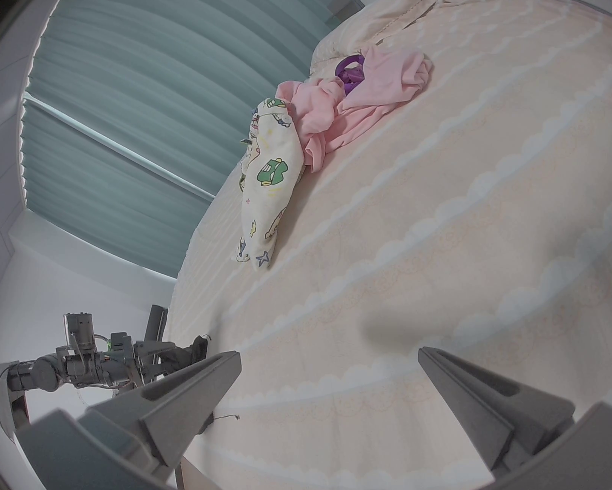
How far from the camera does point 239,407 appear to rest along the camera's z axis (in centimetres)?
20.9

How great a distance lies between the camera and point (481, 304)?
81 millimetres

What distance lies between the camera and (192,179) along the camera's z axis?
1.582 meters

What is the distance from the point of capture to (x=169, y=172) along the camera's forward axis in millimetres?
1478

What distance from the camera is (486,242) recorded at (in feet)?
0.297

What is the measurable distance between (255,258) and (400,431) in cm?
24.2

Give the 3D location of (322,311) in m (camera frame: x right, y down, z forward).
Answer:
(0.014, 0.061, 0.173)

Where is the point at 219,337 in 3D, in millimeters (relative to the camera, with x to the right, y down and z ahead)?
(-166, 171, 333)

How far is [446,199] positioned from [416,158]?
0.060 metres

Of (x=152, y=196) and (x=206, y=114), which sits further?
(x=152, y=196)

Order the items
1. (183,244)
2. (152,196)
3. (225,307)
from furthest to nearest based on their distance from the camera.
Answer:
(183,244)
(152,196)
(225,307)

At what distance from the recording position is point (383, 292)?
134 mm

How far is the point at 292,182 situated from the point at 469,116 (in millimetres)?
220

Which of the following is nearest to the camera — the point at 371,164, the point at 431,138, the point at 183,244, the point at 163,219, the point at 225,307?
the point at 431,138

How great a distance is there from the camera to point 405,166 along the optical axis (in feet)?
0.544

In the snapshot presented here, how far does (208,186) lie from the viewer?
165.9 centimetres

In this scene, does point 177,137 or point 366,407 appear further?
point 177,137

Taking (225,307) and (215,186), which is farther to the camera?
(215,186)

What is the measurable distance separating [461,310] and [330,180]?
21.6cm

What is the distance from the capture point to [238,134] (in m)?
1.384

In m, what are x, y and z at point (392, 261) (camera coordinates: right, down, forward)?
(0.066, 0.012, 0.139)

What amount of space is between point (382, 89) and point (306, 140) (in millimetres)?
125

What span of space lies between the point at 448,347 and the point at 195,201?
2065mm
